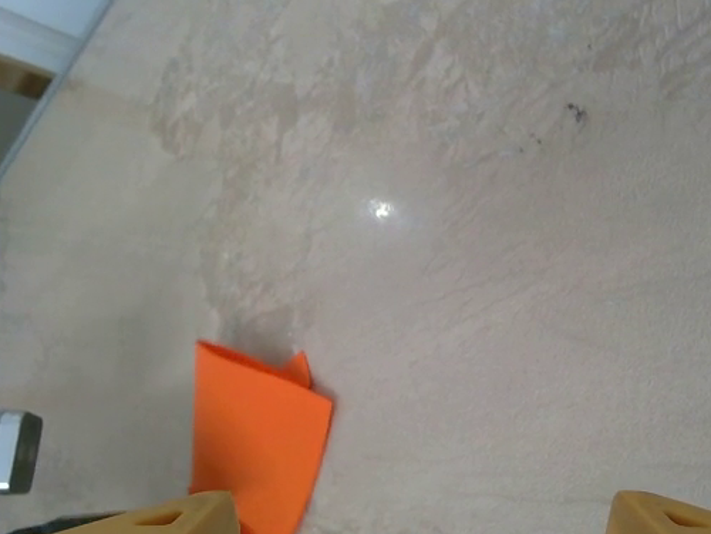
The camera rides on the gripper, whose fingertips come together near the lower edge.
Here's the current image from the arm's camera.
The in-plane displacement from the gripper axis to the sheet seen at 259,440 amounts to 0.09m left and 0.13m down.
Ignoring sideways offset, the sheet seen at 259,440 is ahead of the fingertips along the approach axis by 0.17m.
